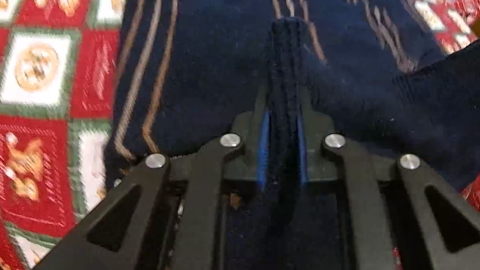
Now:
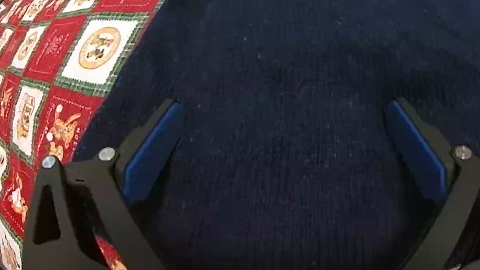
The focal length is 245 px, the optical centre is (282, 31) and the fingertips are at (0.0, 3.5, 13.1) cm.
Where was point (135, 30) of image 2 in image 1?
[72, 47]
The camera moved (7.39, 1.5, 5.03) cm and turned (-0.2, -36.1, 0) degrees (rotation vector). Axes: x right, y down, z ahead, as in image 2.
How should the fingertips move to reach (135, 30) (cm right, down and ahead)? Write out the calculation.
In image 1: (72, 47)
Lens distortion: too large to triangulate
Estimated depth ≈ 19.6 cm
Right of the camera ≈ -13.6 cm
Down from the camera ≈ -0.2 cm
From the fingertips = (right, down, depth) − fingertips = (-13.6, -0.2, 19.6) − (0.0, 3.5, 13.1) = (-13.6, -3.7, 6.5) cm
If I closed now, would that point be between the fingertips? no
